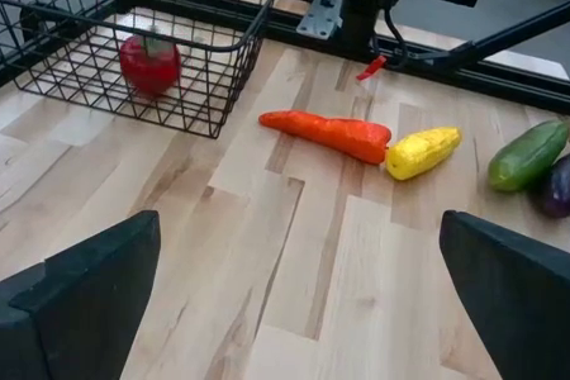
Query: Need to align with the tomato @ 148,56: what's my horizontal and vertical correction? Round it. Tell me briefly.
Result: Shift 0.14 m left and 0.01 m up.
Query: the depth at the tomato @ 148,56? Round it. Tell me briefly.
Result: The depth is 0.44 m.
Query: Are the gripper fingertips closer than 0.61 m to the green cucumber @ 522,162?
Result: Yes
Query: The orange carrot @ 354,137: left or right of the hand? Tell me briefly.
Result: Right, I think.
Query: What's the remaining forward stroke to the orange carrot @ 354,137? Round it. Tell me briefly.
Result: 0.32 m or so.
Query: Please estimate how far the yellow corn cob @ 427,146 lies ahead of the gripper tips along its pointing axis. Round it. Tell me briefly.
Result: Around 0.30 m forward.
